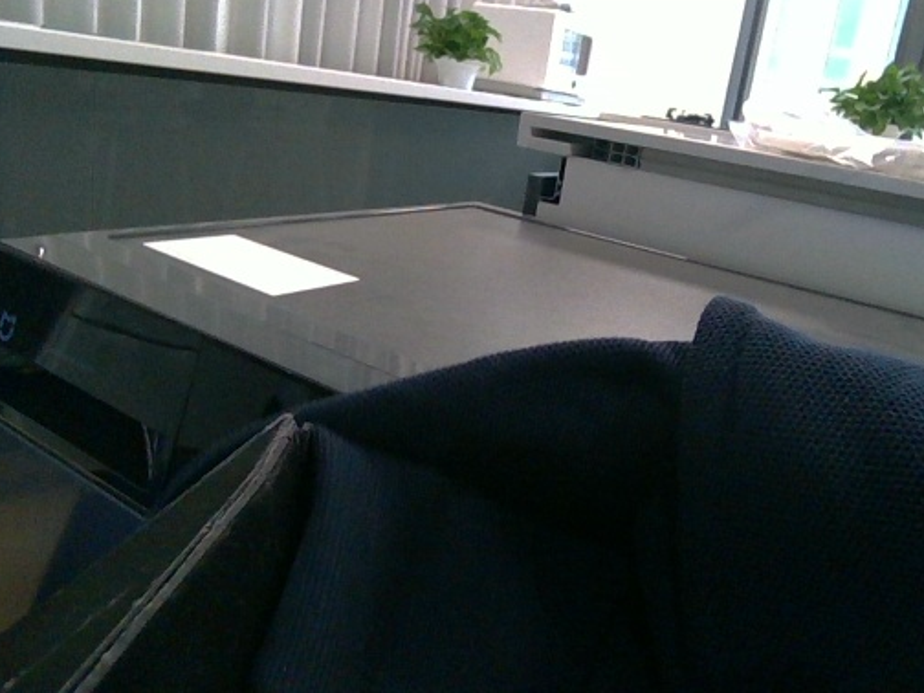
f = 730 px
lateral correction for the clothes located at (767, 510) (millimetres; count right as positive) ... 17
